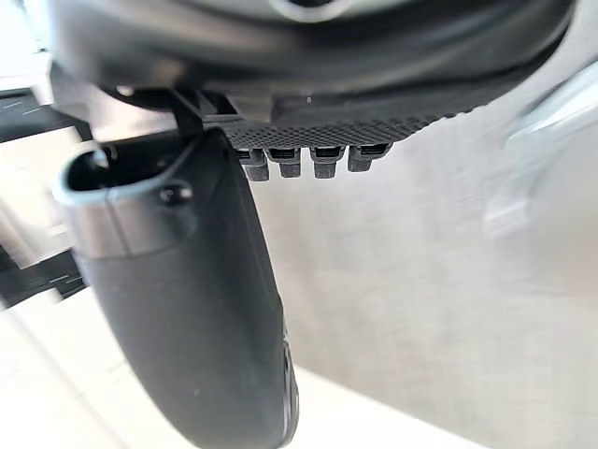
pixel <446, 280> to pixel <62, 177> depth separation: 70.1 cm.
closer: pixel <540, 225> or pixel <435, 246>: Pixel <540, 225>.
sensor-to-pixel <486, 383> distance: 80.7 cm.
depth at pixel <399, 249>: 78.9 cm.
